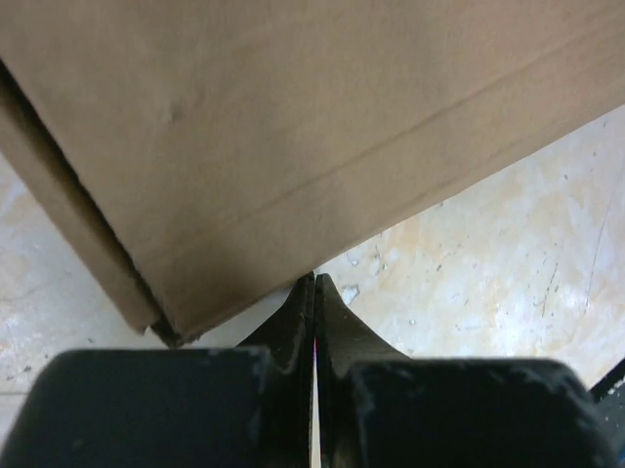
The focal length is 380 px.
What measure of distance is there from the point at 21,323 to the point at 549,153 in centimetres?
23.6

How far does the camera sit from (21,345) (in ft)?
0.389

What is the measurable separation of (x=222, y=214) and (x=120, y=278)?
0.034m

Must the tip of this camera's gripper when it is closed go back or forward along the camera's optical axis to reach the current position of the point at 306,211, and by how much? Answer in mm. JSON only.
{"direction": "back", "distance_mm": 25}

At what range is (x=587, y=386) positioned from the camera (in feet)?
0.834

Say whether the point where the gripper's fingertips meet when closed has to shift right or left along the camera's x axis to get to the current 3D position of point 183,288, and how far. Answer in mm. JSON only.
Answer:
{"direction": "left", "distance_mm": 41}

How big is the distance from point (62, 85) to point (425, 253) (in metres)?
0.147

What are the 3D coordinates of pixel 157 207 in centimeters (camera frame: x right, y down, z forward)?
(-4.4, -0.8, 10.6)

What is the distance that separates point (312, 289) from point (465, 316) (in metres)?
0.102

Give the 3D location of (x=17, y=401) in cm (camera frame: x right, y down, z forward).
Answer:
(-9.6, 5.4, 12.1)

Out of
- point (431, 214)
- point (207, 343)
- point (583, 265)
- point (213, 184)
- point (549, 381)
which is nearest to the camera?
point (549, 381)

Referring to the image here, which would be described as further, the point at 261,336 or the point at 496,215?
the point at 496,215

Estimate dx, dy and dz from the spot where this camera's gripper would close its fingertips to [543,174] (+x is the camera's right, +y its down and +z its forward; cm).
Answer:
(11.6, -5.1, 4.7)

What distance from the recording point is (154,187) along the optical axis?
0.104 meters

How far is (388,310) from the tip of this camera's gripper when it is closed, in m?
0.042

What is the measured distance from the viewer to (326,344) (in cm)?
8.3

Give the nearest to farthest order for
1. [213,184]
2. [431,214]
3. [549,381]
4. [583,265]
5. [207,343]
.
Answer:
[549,381]
[213,184]
[207,343]
[431,214]
[583,265]

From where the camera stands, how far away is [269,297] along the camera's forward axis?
5.89 inches

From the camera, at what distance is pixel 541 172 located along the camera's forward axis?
0.196 metres

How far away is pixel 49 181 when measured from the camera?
96 millimetres

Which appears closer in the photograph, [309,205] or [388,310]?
[309,205]

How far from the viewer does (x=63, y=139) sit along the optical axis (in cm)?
9.3

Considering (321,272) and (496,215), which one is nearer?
(321,272)

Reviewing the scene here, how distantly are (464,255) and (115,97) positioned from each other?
158 millimetres

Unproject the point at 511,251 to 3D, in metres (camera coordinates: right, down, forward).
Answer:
(0.101, 0.009, 0.198)

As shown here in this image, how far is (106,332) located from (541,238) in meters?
0.210

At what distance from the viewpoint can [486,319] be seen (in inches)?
7.91
